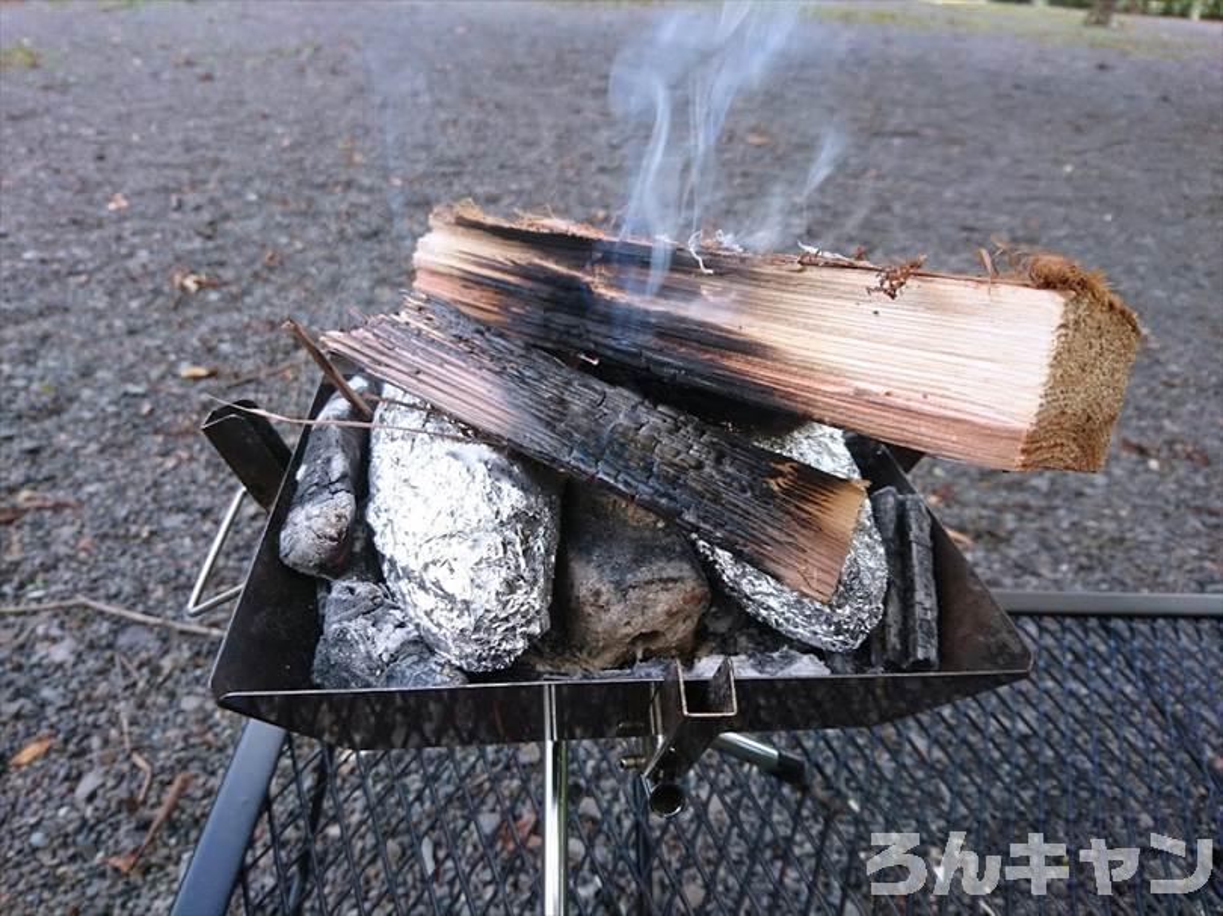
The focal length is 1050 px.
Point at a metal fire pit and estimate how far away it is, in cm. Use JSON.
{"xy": [592, 705], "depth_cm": 43.3}
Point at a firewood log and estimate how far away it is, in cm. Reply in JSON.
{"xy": [814, 332], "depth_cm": 49.2}
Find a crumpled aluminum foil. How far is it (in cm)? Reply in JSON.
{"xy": [462, 536], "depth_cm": 48.2}
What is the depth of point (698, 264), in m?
0.538
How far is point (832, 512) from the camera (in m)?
0.480
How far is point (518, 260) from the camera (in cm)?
57.5
